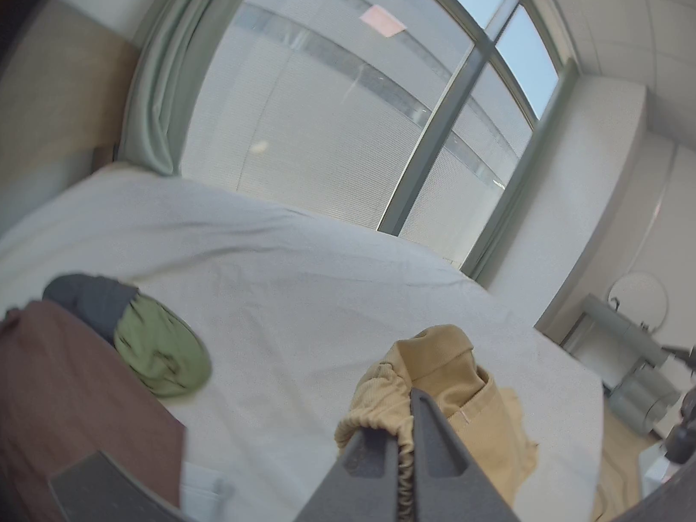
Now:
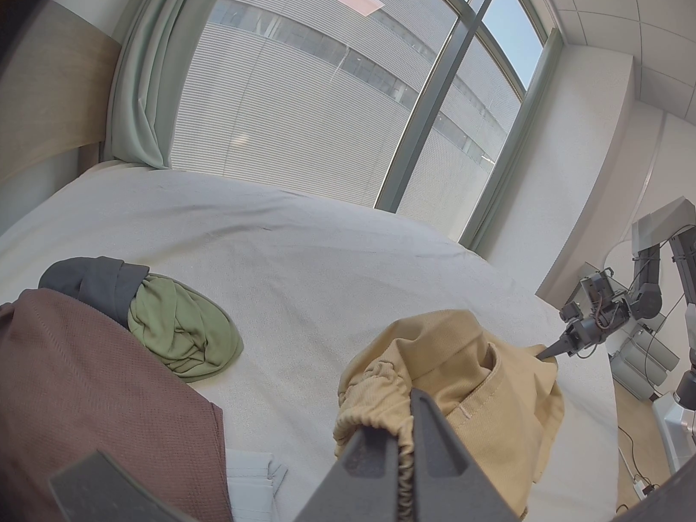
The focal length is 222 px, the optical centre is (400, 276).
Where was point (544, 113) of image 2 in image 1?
[556, 141]
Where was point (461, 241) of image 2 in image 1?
[463, 267]
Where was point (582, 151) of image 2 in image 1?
[592, 180]
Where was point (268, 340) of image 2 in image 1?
[236, 368]
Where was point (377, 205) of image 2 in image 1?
[380, 227]
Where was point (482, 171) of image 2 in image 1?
[492, 195]
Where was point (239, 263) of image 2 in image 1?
[224, 286]
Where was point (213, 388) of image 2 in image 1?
[181, 407]
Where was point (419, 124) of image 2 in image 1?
[428, 148]
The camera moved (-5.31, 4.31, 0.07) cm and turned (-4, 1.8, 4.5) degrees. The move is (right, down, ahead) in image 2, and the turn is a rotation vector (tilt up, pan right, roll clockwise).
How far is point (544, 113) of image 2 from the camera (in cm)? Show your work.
In image 1: (556, 141)
Lens distortion: too large to triangulate
Estimated depth: about 159.1 cm
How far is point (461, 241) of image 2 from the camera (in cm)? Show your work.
In image 1: (463, 267)
Lens distortion: small
With the camera's turn undone = (463, 267) rotated by (4, -1.8, -4.5) degrees = (454, 247)
Shift in x = 454 - 461 = -7 px, too small to triangulate
Estimated depth: about 208.7 cm
